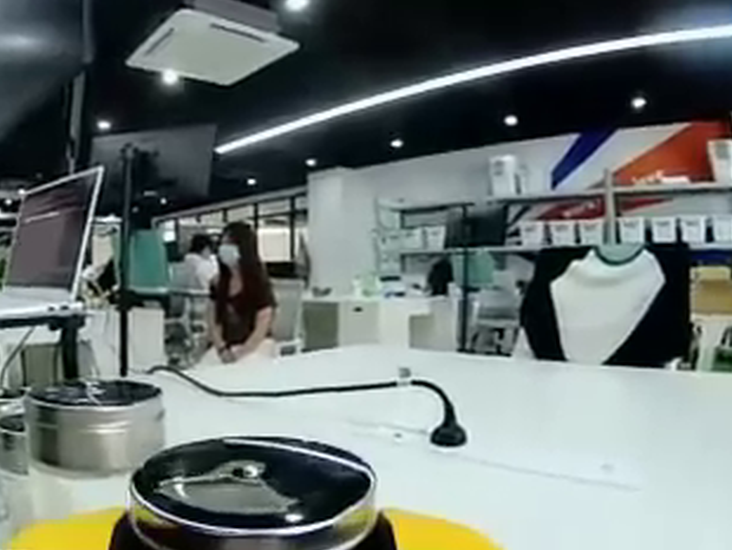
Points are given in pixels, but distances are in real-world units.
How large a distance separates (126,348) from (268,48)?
2.327m

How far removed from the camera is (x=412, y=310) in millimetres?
3849

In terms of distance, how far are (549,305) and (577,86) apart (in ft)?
14.188

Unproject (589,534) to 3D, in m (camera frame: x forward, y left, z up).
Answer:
(0.282, -0.160, -0.168)

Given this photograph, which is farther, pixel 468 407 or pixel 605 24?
pixel 605 24

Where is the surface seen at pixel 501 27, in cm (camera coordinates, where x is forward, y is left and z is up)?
(358.3, -117.8, 195.2)

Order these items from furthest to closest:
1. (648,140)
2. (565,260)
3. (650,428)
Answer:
(648,140), (565,260), (650,428)

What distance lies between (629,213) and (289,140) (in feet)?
12.417

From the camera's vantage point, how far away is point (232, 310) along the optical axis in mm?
2461

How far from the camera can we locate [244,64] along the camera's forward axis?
3376mm

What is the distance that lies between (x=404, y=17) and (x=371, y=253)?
3049 mm

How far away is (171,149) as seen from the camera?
6.574ft

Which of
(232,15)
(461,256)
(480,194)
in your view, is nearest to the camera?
(232,15)

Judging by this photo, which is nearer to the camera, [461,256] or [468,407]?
[468,407]

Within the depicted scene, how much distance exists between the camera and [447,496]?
0.360 metres

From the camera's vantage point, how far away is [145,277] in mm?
1898

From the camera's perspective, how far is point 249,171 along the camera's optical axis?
5773mm

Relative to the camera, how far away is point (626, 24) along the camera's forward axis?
3.305m

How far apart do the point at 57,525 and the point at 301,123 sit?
16.707 ft

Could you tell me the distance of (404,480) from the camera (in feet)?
1.295

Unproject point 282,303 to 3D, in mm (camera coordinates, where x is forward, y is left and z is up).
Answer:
(2807, 473, -160)

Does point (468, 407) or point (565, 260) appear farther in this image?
point (565, 260)

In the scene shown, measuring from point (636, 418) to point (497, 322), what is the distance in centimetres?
399.7
